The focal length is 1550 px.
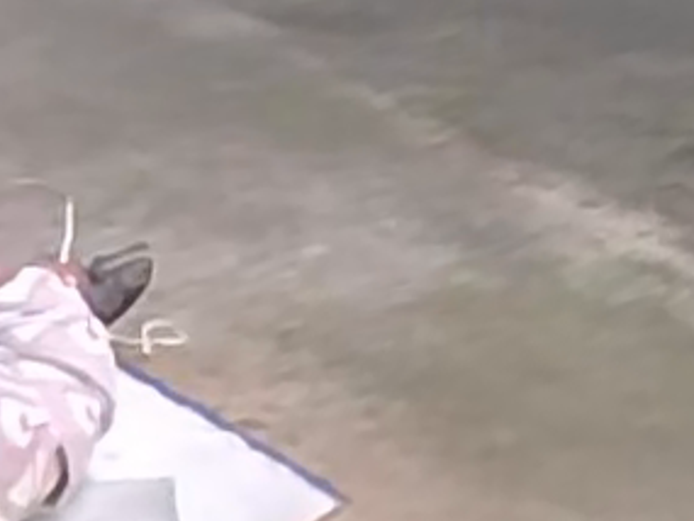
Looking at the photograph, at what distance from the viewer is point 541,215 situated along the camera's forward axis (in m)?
2.385

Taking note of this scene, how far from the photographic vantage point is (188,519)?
4.798 feet

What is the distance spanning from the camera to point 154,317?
6.073ft

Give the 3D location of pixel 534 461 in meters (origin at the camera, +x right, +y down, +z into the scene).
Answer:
(0.199, 0.214, 1.662)

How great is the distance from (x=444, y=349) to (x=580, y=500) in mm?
353

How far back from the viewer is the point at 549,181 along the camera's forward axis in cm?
251.3

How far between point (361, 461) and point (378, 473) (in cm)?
2.6

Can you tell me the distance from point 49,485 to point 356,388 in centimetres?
45.0

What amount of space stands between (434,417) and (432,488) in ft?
0.461

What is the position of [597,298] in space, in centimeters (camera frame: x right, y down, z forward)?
(33.8, 5.1, 211.3)

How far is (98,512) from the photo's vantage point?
1.419 m

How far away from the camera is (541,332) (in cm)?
199.6

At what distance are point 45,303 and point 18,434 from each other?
187 millimetres

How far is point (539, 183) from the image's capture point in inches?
98.10

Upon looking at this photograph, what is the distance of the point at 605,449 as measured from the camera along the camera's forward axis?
1705mm

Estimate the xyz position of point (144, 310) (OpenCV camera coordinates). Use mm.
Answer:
(-245, 60, 1862)

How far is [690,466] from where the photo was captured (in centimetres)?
168.1
